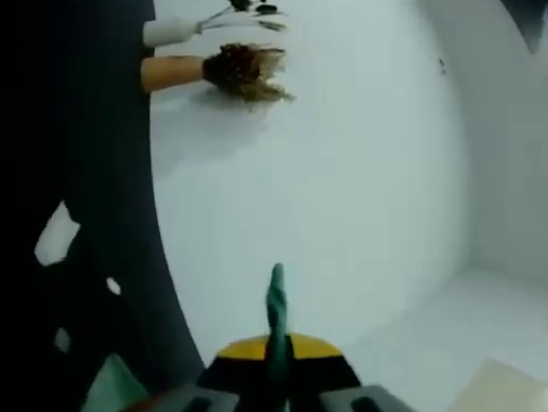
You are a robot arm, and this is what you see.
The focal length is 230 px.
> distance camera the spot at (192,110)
Roughly 52.9 cm.
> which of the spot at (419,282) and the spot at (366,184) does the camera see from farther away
the spot at (419,282)
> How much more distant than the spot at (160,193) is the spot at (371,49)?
19.3 cm behind.
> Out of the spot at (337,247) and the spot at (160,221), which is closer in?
The spot at (160,221) is nearer the lens.
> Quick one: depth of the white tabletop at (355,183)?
Roughly 69.3 cm.
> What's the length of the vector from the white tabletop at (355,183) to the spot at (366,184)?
About 4.8 cm apart.
